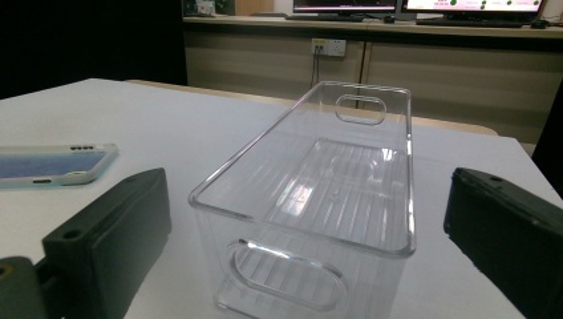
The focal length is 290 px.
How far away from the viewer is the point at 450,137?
38.0 cm

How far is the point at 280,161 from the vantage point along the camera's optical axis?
0.804 ft

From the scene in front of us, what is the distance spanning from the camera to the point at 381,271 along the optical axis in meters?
0.110

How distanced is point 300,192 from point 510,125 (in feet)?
4.931

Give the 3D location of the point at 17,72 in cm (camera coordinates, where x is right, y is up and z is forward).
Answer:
(-76.2, 25.0, 83.1)

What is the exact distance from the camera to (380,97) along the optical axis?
12.53 inches

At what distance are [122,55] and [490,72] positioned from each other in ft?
5.121

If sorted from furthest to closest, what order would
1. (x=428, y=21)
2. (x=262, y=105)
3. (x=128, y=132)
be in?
1. (x=428, y=21)
2. (x=262, y=105)
3. (x=128, y=132)

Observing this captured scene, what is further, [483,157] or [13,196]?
[483,157]

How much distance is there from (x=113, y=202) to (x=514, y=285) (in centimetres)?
9.7

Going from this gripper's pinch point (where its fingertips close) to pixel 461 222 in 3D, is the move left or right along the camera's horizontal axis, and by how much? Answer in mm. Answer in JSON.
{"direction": "right", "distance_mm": 44}

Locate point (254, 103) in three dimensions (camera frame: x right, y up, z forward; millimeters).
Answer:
(-46, 96, 499)

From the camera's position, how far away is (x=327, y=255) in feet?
0.377

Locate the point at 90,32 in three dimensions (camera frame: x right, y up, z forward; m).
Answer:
(-0.671, 0.446, 1.011)

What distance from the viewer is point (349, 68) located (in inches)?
57.44

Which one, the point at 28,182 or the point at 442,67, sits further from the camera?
the point at 442,67

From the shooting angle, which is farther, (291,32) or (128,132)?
(291,32)

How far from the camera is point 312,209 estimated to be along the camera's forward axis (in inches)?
9.65

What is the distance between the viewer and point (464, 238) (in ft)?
0.274

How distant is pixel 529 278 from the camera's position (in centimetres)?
6.5

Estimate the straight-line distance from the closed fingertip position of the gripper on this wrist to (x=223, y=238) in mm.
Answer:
52

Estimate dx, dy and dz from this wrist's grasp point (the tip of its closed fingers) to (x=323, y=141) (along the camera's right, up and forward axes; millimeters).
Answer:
(43, 28, 245)

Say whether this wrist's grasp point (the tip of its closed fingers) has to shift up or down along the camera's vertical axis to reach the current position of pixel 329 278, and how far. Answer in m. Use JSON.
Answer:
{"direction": "down", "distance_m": 0.049}

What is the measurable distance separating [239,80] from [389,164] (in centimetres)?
148.6

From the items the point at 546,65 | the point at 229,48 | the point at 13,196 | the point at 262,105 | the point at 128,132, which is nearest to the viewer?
the point at 13,196

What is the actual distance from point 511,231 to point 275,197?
0.632 feet

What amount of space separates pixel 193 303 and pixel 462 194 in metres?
0.153
